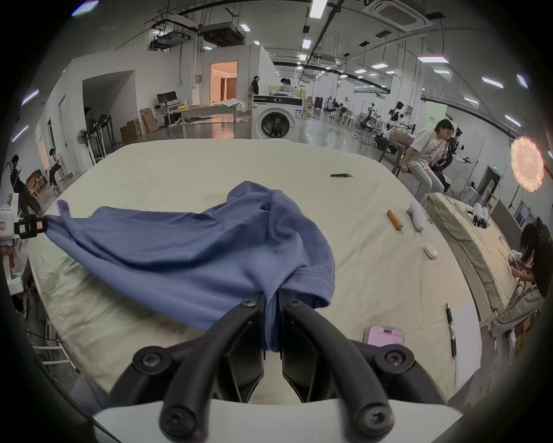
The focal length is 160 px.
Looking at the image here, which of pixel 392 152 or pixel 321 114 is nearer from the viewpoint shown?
pixel 392 152

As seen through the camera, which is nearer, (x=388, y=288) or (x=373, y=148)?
(x=388, y=288)

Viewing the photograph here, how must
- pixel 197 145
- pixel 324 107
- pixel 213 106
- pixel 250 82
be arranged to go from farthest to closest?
pixel 324 107
pixel 250 82
pixel 213 106
pixel 197 145

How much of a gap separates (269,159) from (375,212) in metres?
0.46

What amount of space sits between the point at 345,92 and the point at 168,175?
7.96 m

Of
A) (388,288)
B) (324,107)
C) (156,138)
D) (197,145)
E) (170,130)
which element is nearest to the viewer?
(388,288)

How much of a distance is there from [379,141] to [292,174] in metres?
4.62

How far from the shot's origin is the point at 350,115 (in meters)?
5.86

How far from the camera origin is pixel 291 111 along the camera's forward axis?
1657 mm

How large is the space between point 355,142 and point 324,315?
4857 millimetres

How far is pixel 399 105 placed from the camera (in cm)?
281.8

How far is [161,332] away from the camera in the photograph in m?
0.18

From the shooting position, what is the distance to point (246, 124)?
4.30 m

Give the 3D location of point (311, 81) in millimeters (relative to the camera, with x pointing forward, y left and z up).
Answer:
(5105, -1450, 5855)

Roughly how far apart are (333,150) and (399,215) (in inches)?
23.14

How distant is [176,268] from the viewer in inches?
8.72

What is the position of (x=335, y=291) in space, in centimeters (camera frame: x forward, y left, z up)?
(26.2, -10.4, -12.3)

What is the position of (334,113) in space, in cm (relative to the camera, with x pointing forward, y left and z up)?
(589.7, -255.3, 478.0)

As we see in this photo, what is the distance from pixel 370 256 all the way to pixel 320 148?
29.07 inches

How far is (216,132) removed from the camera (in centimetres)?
343.7

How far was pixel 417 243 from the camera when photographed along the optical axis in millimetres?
365

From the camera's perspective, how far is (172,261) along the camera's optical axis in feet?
0.72

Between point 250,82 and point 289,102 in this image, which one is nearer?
point 289,102
